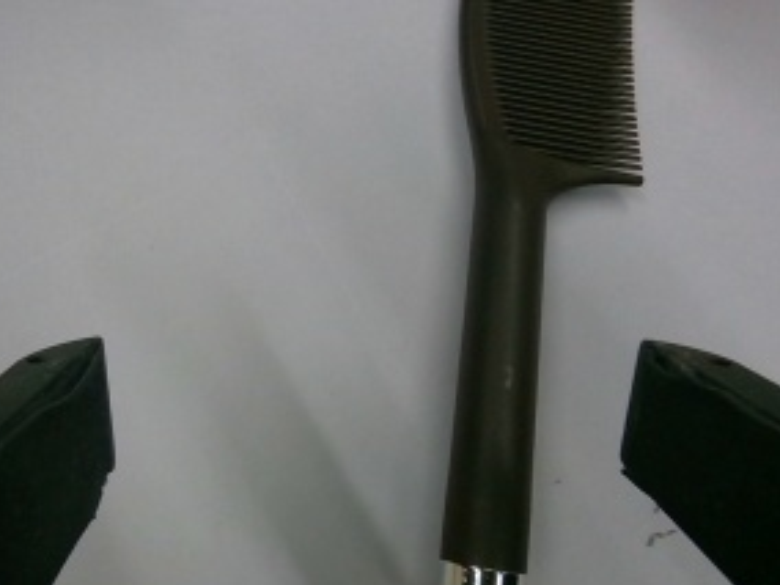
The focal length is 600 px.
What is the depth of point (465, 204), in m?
0.167
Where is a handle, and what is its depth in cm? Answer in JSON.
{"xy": [490, 473], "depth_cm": 13.0}
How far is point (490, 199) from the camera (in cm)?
15.4
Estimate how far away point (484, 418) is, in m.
0.135
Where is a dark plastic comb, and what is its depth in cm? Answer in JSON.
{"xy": [547, 59], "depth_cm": 16.9}
